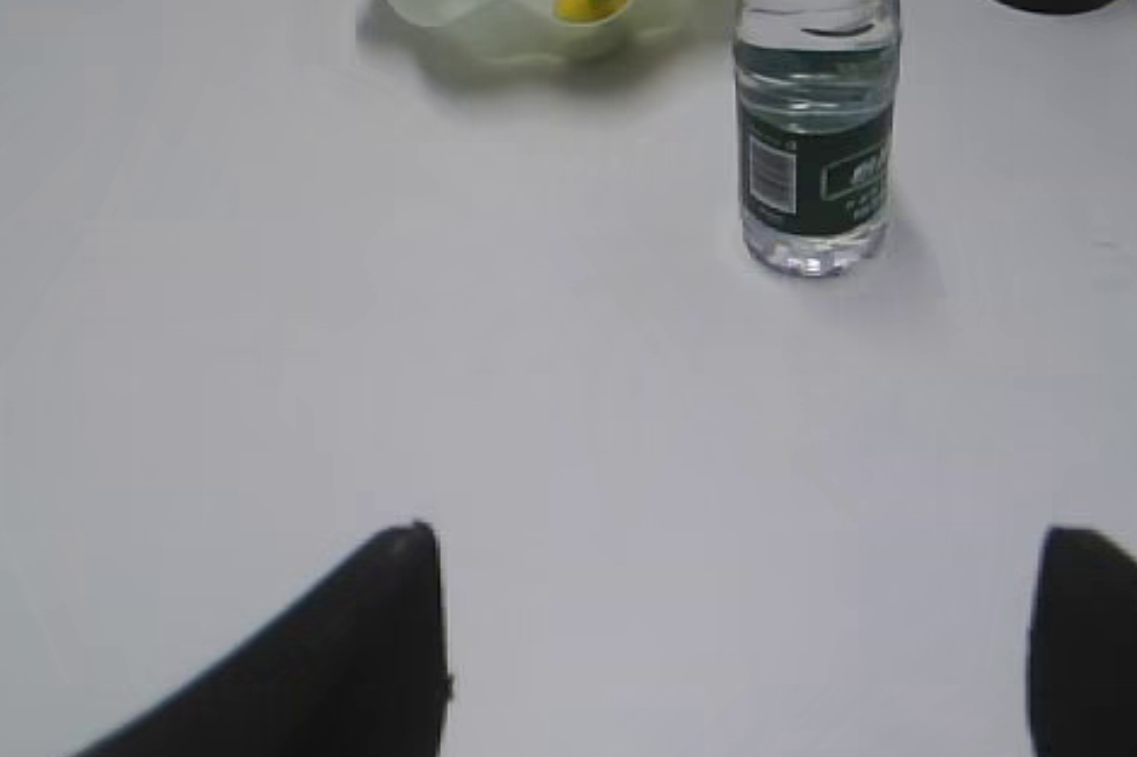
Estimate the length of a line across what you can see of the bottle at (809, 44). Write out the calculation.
Real size ≈ 5.5 cm
Edges: (734, 44), (898, 44)
Size in pixels = 898 - 734 = 164 px
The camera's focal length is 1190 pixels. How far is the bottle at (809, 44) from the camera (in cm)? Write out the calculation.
Distance = focal length × real size / size in pixels = 1190 × 5.5 / 164 = 39.9 cm
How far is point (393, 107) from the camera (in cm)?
54.8
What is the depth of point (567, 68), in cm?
56.1
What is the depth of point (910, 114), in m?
0.527
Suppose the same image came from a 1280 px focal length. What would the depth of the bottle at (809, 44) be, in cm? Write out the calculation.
Distance = focal length × real size / size in pixels = 1280 × 5.5 / 164 = 42.9 cm
